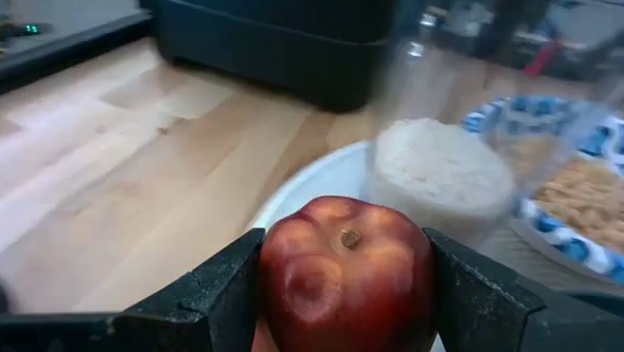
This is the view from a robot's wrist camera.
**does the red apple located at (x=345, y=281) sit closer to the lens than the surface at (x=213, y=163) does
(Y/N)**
Y

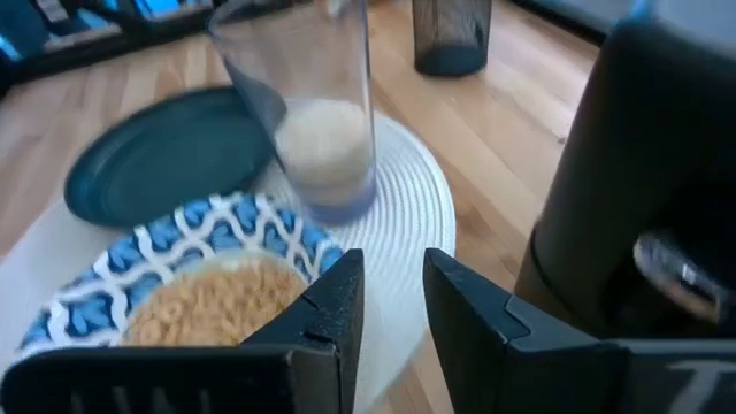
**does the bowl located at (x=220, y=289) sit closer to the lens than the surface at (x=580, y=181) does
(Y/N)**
N

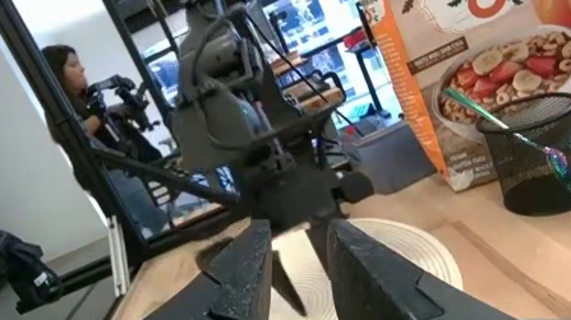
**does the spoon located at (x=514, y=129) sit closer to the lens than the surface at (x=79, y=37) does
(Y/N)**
Y

